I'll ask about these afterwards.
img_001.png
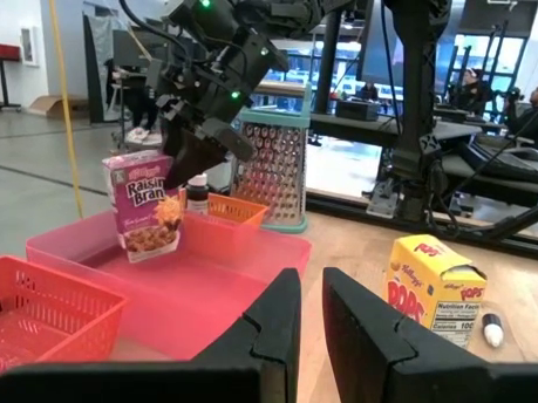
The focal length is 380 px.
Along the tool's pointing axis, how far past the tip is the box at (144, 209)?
12.4 inches
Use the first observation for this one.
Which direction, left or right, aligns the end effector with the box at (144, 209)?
left
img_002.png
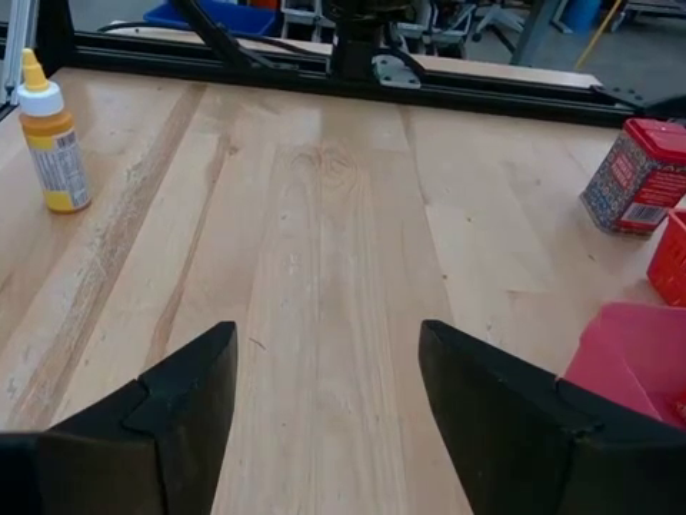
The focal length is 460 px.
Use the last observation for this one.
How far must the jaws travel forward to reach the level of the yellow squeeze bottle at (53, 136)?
9.3 inches
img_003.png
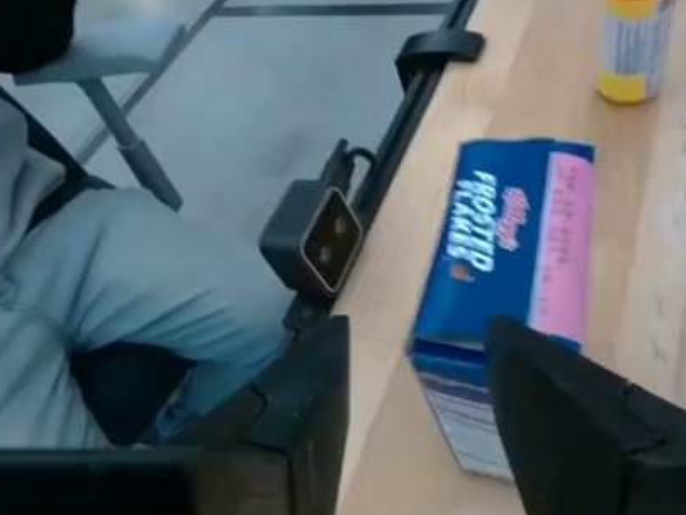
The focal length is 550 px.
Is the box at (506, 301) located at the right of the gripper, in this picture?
yes
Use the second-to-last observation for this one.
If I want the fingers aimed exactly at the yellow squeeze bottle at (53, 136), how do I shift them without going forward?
6.8 inches to the left, 1.0 inches up
